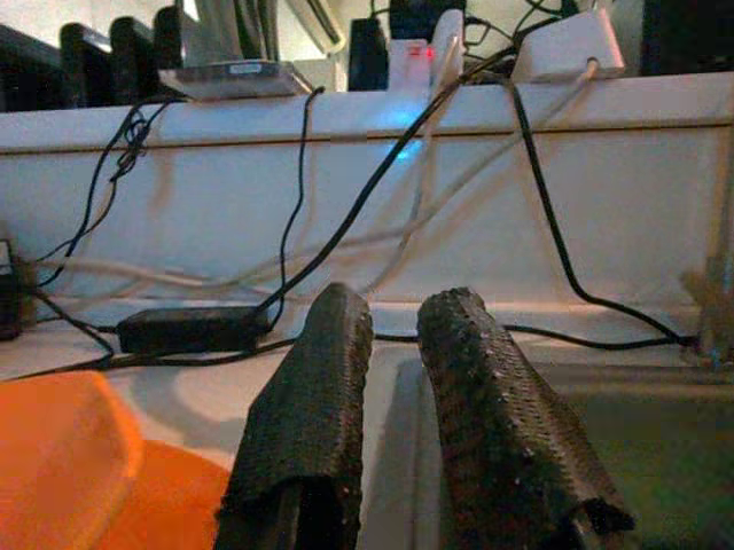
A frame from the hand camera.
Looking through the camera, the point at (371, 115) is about 41.1 cm away.
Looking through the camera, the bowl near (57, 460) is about 17.6 cm away.
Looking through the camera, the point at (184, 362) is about 39.6 cm away.
